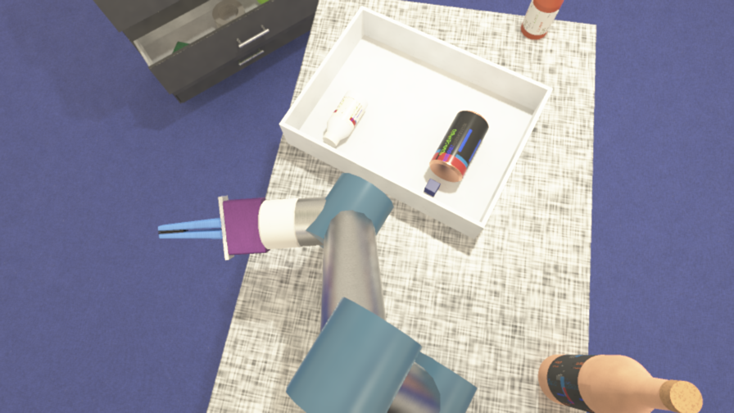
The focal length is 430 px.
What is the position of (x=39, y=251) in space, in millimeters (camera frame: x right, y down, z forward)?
(-1276, 177, 1693)

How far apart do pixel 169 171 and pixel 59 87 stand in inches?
27.35

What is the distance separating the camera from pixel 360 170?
77.6 centimetres

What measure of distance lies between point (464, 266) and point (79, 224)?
1.63 m

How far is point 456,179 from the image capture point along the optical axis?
0.78m

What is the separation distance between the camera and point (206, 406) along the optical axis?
1.50m

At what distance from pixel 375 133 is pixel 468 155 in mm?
190

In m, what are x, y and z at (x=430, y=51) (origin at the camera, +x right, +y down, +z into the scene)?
(0.126, -0.308, 0.861)

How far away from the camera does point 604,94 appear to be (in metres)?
1.84

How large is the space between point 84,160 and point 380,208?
1722 millimetres

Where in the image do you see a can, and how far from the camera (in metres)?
[459, 146], 0.763 metres

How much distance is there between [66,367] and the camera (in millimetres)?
1554

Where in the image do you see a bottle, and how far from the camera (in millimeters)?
[613, 386], 502 millimeters

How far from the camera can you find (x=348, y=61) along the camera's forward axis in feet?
2.97

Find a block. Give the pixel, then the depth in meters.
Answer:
(432, 188), 0.787 meters

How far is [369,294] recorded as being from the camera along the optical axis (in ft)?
1.48

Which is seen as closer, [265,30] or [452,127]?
[452,127]

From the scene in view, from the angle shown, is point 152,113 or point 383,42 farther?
point 152,113

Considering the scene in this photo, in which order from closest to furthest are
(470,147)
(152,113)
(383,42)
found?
1. (470,147)
2. (383,42)
3. (152,113)

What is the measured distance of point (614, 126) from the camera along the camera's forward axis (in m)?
1.80
